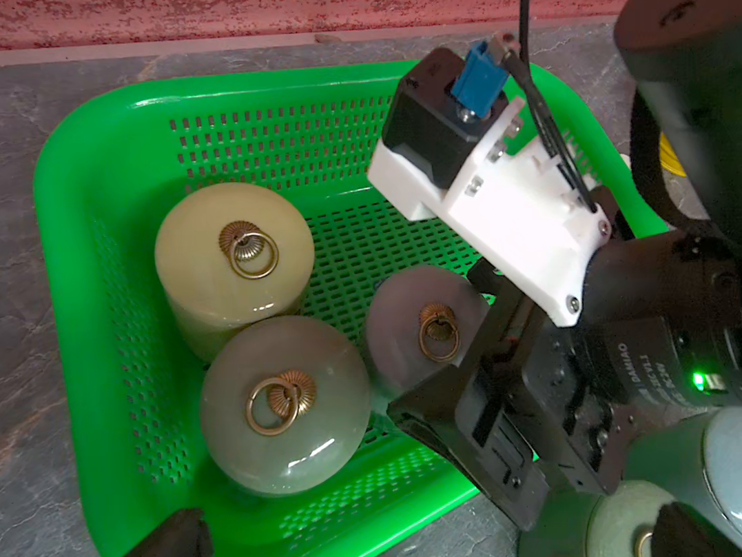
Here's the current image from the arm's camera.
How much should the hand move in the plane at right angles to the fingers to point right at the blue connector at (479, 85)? Right by 1.5 cm; up by 6.9 cm.
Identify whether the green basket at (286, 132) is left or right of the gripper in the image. Left.
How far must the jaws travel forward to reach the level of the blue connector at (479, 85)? About 9.4 cm.
